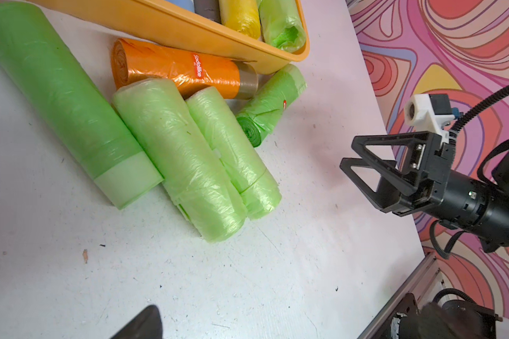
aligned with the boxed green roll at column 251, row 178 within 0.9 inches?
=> no
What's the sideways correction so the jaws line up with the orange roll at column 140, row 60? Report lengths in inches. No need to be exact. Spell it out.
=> left five inches
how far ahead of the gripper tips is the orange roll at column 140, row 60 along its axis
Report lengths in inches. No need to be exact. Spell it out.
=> seven inches
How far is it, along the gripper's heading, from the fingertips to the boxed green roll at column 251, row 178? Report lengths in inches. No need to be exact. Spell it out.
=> seven inches
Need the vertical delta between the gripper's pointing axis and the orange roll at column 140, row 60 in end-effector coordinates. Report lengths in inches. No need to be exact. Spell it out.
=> up three inches
